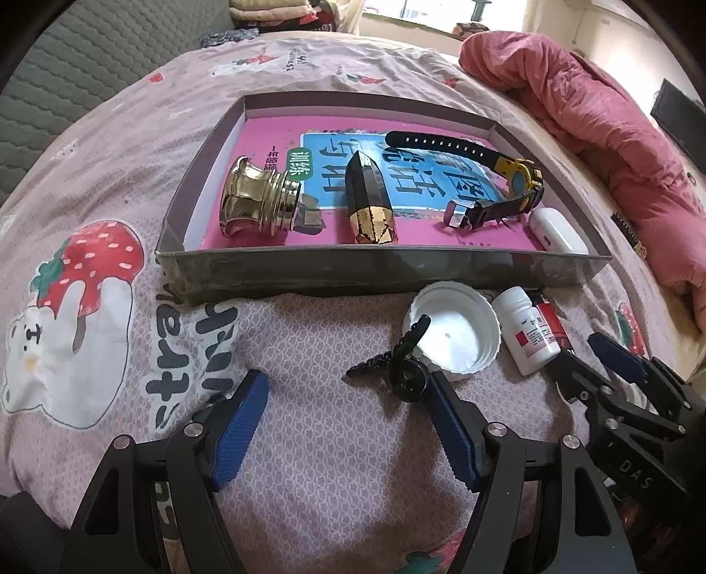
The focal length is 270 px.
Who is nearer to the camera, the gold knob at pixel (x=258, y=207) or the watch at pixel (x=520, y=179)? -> The gold knob is nearer the lens.
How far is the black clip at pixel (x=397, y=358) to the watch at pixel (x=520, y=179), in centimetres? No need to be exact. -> approx 18 centimetres
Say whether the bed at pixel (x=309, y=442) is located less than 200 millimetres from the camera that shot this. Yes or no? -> yes
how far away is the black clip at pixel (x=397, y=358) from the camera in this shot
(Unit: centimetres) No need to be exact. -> Roughly 11 centimetres from the viewpoint.
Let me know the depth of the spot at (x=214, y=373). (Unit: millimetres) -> The camera is 105 millimetres from the spot at (x=214, y=373).
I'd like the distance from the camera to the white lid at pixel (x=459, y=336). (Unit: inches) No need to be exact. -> 5 inches, roughly.
